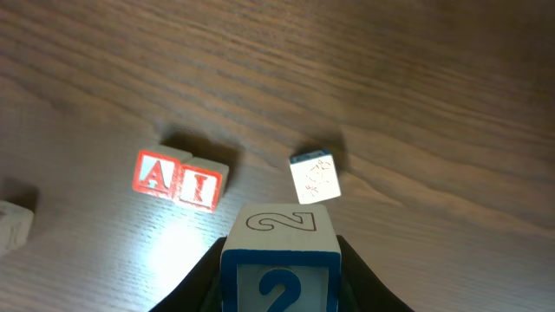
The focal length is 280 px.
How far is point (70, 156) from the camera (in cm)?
22.3
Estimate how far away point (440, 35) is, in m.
0.21
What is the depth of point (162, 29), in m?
0.21
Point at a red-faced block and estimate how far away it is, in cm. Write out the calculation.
Pixel: (203, 173)
Edge pixels: (178, 178), (222, 189)
Size in the image = √((222 - 178)² + (189 - 178)²) = 45 px
Physical size ≈ 3.1 cm
Distance from the camera = focal length · physical size / size in the image = 280 · 3.1 / 45 = 19.3 cm
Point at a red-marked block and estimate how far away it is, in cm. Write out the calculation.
Pixel: (157, 170)
Edge pixels: (135, 169), (177, 179)
Size in the image = √((177 - 135)² + (179 - 169)²) = 43 px
Physical size ≈ 3.0 cm
Distance from the camera = focal length · physical size / size in the image = 280 · 3.0 / 43 = 19.5 cm
